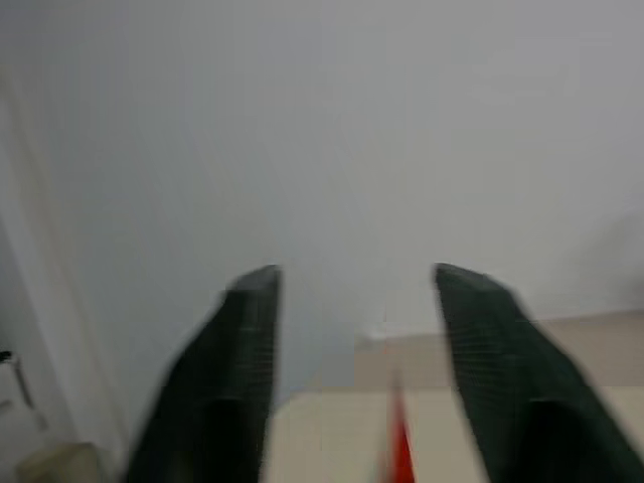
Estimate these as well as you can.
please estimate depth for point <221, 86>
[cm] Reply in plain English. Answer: Point <221, 86> lies at roughly 74.8 cm from the camera.
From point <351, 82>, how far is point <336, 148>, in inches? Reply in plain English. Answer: The actual distance between point <351, 82> and point <336, 148> is close to 4.7 in.
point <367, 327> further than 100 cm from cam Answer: No
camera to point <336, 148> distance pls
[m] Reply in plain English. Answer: Point <336, 148> appears at a camera distance of 0.724 m.
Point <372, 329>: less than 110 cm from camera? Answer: Yes
